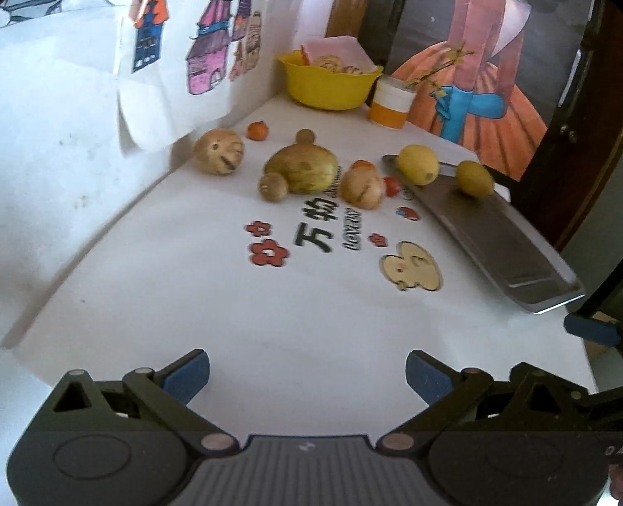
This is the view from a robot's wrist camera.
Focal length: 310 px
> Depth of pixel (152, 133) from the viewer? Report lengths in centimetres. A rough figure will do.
Approximately 22 cm.
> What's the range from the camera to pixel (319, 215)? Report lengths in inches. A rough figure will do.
It's 11 in away.
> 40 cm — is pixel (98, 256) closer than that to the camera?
Yes
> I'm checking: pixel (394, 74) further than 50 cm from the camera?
Yes
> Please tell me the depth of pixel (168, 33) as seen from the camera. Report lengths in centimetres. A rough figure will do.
About 19 cm from the camera.
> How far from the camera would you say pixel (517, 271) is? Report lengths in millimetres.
Close to 300 mm.
